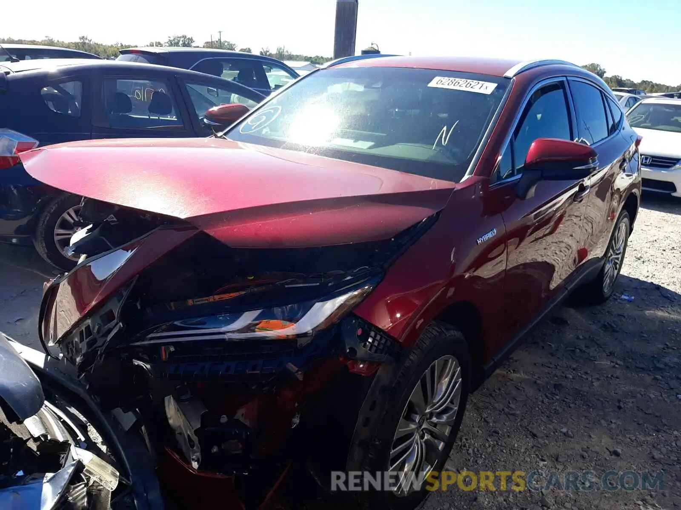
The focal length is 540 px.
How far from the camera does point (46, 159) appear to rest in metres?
2.15

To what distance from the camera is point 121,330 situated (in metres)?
1.71

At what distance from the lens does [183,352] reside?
167 centimetres

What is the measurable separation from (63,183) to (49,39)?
139 ft

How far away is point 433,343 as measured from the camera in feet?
6.81

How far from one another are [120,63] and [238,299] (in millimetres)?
4312

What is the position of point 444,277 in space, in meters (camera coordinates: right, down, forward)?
(0.40, 0.09, 2.07)

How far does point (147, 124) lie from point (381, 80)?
2881 millimetres

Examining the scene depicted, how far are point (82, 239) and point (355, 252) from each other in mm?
1182

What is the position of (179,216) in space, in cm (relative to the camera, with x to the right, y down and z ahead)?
(-48, -11, 160)

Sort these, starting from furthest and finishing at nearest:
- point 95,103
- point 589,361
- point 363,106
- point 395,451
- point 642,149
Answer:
1. point 642,149
2. point 95,103
3. point 589,361
4. point 363,106
5. point 395,451

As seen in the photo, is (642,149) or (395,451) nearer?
(395,451)

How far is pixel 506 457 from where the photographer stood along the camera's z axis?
9.07 ft

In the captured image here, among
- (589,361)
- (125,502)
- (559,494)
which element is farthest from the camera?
(589,361)

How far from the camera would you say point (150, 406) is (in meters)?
1.82

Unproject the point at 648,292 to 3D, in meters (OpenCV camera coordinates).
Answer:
(2.95, 0.36, 5.16)

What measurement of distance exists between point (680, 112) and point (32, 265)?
1166 centimetres

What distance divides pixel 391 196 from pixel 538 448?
1.69 metres

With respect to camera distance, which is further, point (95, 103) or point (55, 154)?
point (95, 103)

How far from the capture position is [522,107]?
2.82 metres

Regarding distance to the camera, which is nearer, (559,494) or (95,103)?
(559,494)

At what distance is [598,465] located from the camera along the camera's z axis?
9.04 ft

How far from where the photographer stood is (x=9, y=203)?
4.12m
